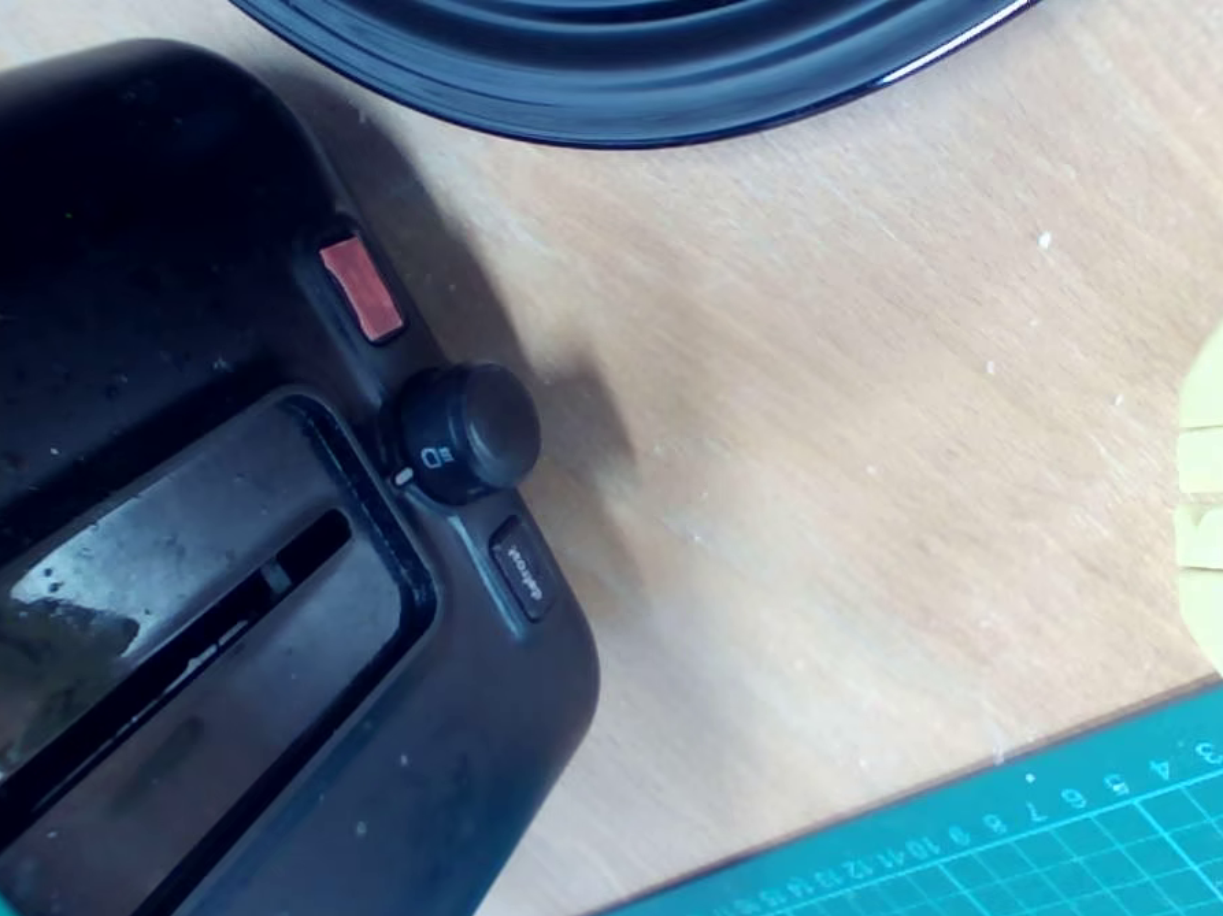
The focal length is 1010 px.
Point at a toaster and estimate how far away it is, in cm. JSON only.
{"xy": [41, 273], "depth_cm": 19.8}
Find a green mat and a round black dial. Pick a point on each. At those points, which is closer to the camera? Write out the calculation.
Green mat: pixel (999, 876), depth ≈ 34.3 cm
Round black dial: pixel (467, 431), depth ≈ 25.6 cm
Comparison: 25.6 < 34.3
Closer to the camera: round black dial
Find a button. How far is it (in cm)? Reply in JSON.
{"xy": [519, 566], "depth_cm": 29.0}
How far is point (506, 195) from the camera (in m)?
0.294
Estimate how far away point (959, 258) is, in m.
0.250
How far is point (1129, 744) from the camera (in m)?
0.296
